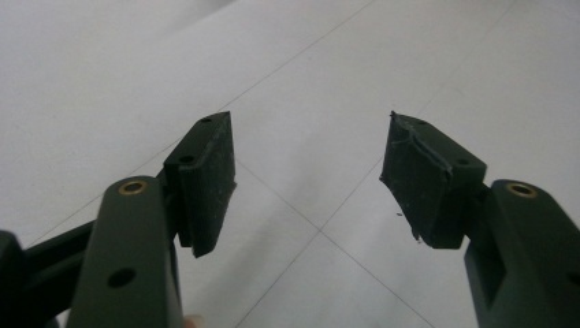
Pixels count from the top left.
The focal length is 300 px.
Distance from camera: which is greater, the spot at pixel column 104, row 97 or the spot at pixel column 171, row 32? the spot at pixel column 171, row 32
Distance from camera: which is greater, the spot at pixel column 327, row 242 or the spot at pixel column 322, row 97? the spot at pixel column 322, row 97
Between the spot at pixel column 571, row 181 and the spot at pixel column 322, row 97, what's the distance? roughly 15.6 cm
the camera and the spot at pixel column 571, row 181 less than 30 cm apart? yes
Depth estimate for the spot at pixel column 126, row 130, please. roughly 17.0 cm
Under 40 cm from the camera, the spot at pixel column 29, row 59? yes
